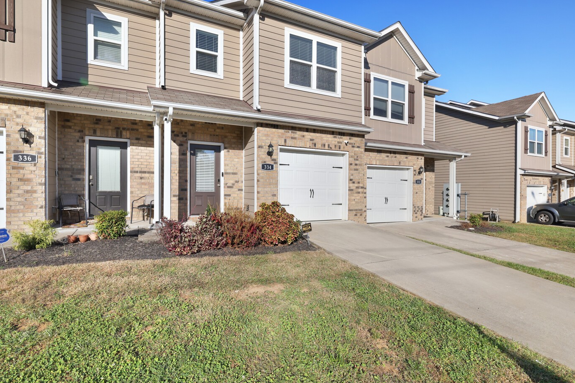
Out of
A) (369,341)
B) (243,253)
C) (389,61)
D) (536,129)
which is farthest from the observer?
(536,129)

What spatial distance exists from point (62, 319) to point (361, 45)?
10.7m

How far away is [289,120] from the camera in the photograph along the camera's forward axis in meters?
8.43

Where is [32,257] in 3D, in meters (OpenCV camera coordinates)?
(-4.44, 1.15, 5.06)

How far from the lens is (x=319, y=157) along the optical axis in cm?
933

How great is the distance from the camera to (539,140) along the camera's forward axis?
17.0m

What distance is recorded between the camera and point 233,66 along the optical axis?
9.33 metres

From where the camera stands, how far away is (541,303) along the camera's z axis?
13.7ft

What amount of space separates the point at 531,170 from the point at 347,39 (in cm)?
1259

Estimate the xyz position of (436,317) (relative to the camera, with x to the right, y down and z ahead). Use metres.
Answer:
(1.74, 1.48, 3.55)

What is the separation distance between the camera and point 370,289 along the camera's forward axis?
434 centimetres

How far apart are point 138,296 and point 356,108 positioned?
28.7 ft

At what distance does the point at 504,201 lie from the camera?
1559 cm

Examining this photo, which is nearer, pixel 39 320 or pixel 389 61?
pixel 39 320

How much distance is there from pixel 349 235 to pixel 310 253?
1972 mm

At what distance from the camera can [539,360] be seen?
9.27 feet

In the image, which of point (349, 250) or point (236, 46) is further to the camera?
point (236, 46)

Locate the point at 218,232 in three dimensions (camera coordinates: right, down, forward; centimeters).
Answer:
(-146, 87, 623)

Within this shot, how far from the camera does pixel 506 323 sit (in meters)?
3.55

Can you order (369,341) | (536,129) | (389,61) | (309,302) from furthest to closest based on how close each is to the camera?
(536,129), (389,61), (309,302), (369,341)

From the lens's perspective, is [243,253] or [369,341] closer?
[369,341]

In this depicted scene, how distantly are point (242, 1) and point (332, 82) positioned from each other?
3524mm

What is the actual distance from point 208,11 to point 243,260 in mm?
7415
